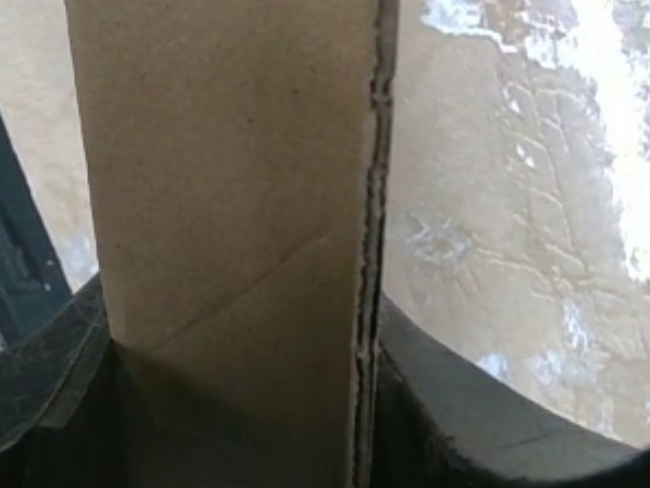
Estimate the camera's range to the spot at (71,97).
about 10.0 inches
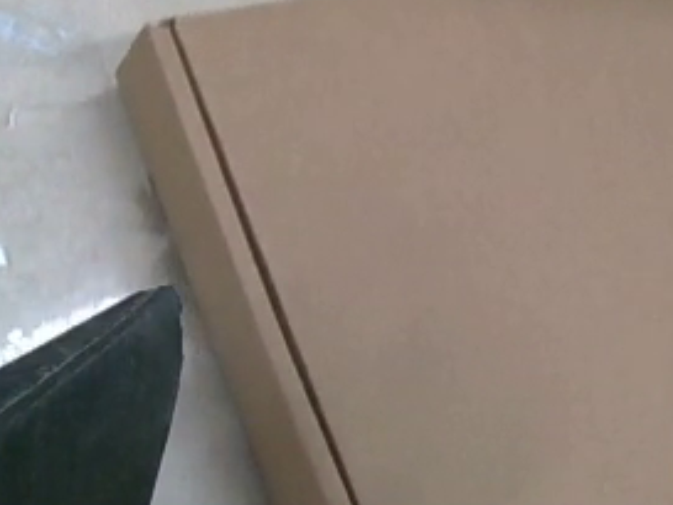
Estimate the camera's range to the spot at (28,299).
about 9.2 inches
